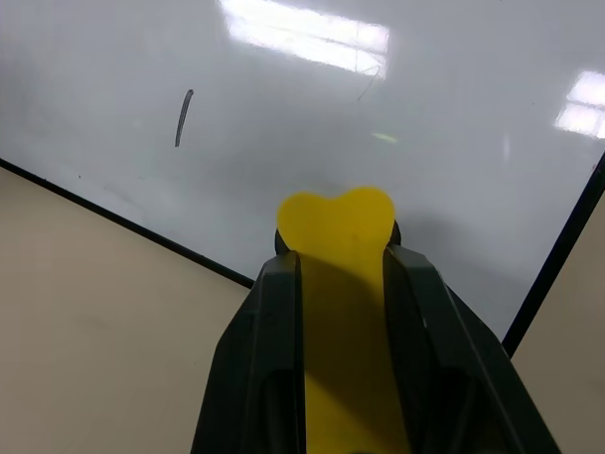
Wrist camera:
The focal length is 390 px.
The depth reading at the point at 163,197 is 194 mm.
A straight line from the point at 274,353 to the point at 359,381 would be 35 mm long.
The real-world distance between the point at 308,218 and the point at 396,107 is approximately 71 mm.
